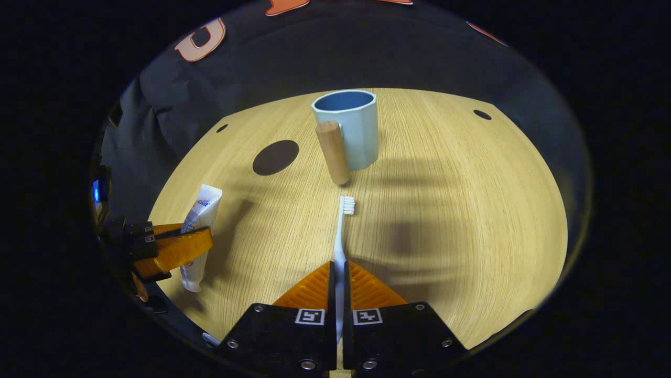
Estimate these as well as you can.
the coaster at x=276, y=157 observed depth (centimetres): 28.9
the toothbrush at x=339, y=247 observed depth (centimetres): 15.9
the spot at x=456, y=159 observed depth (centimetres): 20.7
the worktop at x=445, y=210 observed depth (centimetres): 16.7
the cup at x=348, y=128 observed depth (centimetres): 17.1
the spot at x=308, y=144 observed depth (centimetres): 29.2
